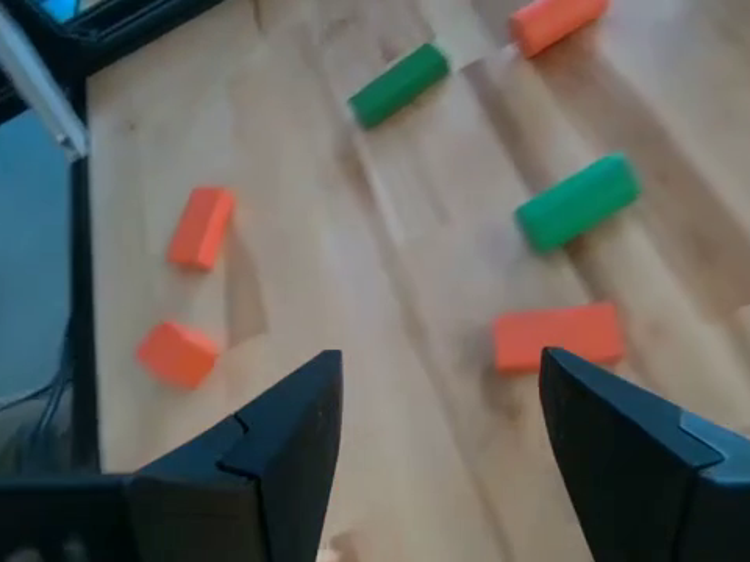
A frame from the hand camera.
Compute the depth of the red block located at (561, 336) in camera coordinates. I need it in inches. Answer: 10.1 inches
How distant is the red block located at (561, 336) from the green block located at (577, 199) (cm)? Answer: 7.5 centimetres
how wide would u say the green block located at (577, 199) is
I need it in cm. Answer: 3.1 centimetres
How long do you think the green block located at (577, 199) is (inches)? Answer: 2.7 inches
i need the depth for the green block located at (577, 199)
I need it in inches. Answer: 10.7 inches
